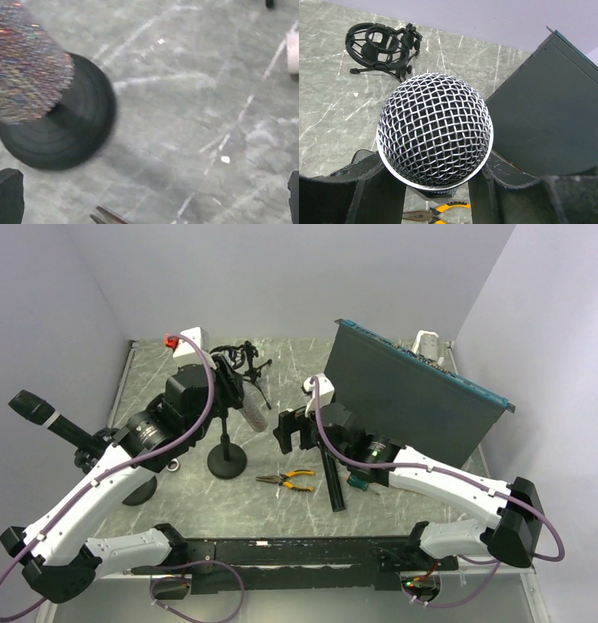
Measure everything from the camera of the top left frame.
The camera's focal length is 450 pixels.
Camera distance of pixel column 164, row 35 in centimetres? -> 42.5
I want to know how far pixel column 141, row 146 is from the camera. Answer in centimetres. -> 39.6
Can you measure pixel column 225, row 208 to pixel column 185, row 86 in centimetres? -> 11.2
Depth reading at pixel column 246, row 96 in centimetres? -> 38.6
